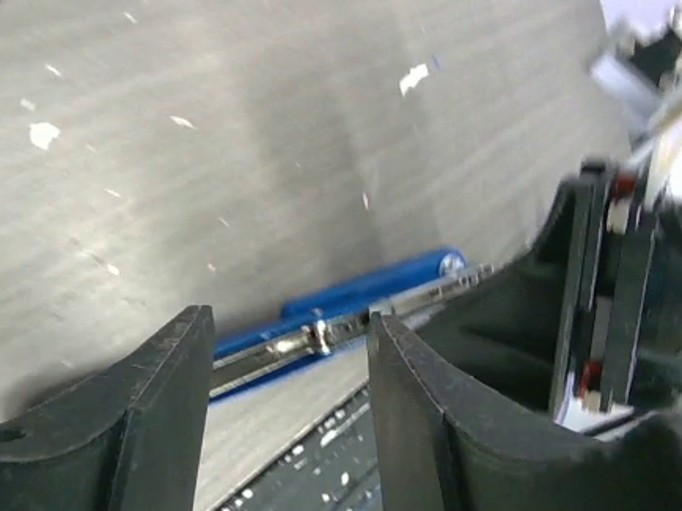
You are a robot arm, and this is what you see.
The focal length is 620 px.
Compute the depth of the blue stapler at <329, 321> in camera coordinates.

12.3 inches

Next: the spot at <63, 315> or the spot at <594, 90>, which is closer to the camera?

The spot at <63, 315>

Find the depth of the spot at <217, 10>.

11.8 inches

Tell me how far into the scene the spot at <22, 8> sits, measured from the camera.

9.4 inches

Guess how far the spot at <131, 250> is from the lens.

10.6 inches

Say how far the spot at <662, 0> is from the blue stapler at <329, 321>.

18.3 inches

